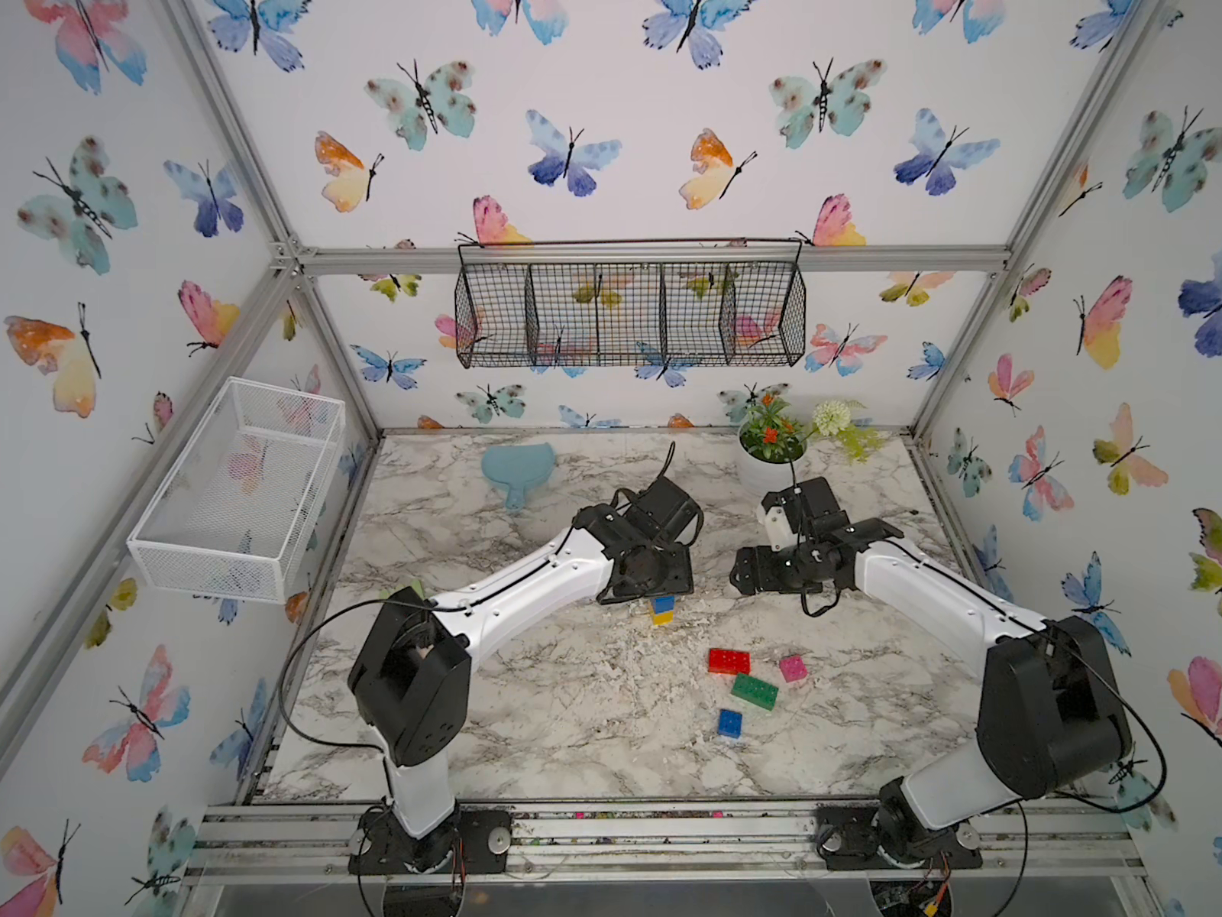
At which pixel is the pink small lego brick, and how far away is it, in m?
(793, 668), 0.886 m
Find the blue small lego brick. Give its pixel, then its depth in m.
(729, 724), 0.837 m
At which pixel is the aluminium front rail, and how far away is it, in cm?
(1104, 841), 76.3 cm
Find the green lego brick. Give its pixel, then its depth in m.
(761, 694), 0.864 m
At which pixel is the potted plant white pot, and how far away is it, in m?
(771, 444), 1.011 m
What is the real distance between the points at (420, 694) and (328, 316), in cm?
84.4
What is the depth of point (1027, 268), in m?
0.943
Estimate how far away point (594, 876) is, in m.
0.735
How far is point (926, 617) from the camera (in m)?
0.555
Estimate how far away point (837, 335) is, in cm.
109.9
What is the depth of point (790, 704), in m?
0.872
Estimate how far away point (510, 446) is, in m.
1.214
